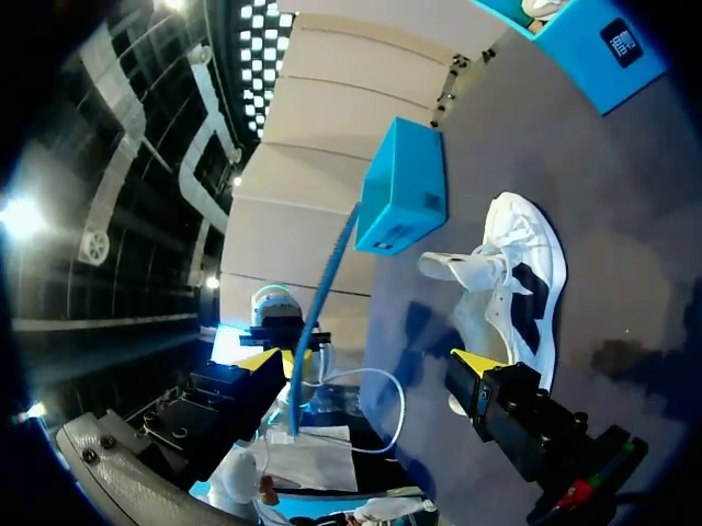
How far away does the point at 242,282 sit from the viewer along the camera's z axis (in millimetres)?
1838

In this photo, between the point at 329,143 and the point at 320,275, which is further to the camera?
the point at 329,143

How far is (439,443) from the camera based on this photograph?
13.86 inches

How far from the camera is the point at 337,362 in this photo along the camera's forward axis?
6.721 ft

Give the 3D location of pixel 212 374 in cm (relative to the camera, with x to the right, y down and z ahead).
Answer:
(-5.8, 3.9, 6.6)

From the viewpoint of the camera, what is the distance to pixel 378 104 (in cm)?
201.3

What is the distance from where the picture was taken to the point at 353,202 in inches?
78.86

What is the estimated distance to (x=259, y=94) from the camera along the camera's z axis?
11.822 ft

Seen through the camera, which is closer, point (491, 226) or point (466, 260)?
point (466, 260)

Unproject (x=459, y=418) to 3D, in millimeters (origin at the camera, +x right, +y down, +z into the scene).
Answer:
(165, 266, 328)

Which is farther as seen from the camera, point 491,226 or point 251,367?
point 491,226

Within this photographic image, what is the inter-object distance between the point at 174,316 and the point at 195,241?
2003 millimetres

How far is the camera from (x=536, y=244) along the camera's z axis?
21.0 centimetres

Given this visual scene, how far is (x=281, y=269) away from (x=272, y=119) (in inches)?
62.43

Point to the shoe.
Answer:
(518, 287)

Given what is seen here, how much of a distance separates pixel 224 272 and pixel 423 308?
1.891 meters

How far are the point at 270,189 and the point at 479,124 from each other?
1.851 metres

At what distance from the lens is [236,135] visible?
14.886 feet
